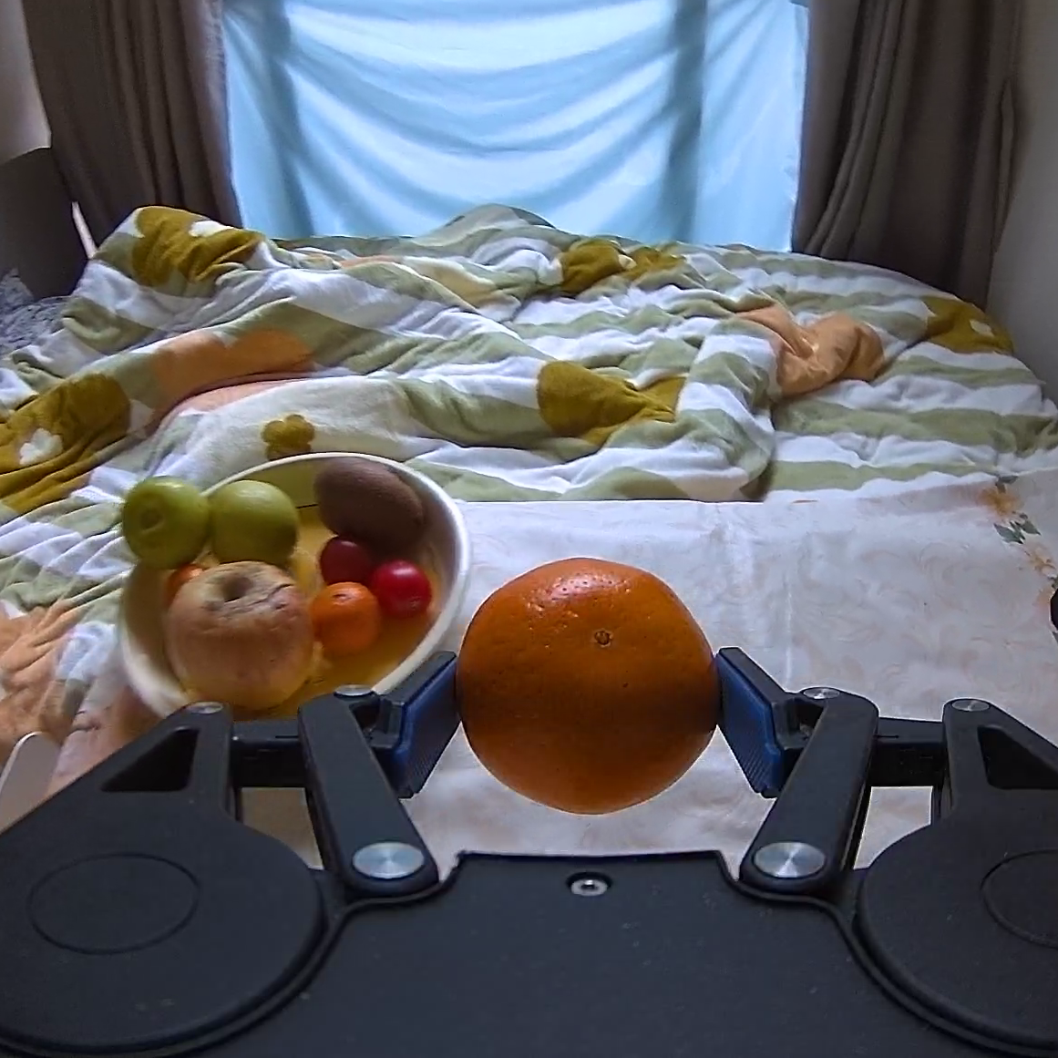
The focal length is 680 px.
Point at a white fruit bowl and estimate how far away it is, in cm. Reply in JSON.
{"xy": [457, 549], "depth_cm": 33.1}
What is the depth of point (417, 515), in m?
0.353
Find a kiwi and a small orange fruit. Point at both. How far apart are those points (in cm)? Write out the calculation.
Kiwi: pixel (368, 503), depth: about 34.2 cm
Small orange fruit: pixel (345, 617), depth: about 30.2 cm
Offset in the image plane: about 5.4 cm
Depth offset = 34.2 - 30.2 = 4.0 cm
Distance = sqrt(offset in the image plane^2 + depth offset^2) = sqrt(5.4^2 + 4.0^2) = 6.7 cm
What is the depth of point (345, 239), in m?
1.249
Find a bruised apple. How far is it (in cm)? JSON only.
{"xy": [239, 631], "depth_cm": 25.1}
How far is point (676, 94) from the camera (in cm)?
125.1
